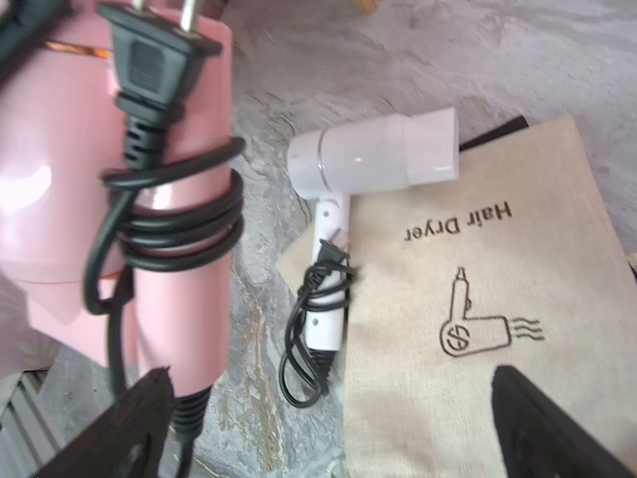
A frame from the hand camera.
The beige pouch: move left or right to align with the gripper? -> Left
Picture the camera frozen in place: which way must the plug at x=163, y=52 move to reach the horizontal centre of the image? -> Right
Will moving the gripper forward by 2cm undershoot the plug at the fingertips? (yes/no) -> Yes
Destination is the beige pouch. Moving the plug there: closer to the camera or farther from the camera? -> Farther
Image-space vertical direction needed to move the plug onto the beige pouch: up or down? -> Down
